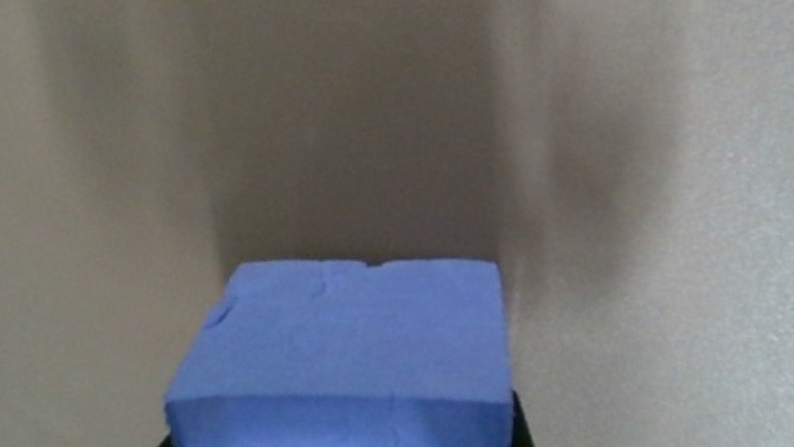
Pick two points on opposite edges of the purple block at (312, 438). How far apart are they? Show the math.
Actual size ≈ 5.6 cm
Edge pixels: (175, 438), (508, 438)
Size in pixels = 508 − 175 = 333 px
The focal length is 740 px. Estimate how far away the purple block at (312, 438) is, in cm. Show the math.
Depth = focal length × actual size / size in pixels = 740 × 5.6 / 333 = 12.4 cm
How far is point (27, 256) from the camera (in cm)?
20.7
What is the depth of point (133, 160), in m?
0.187
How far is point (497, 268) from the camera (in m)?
0.156
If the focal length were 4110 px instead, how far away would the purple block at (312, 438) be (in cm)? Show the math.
Depth = focal length × actual size / size in pixels = 4110 × 5.6 / 333 = 69.1 cm
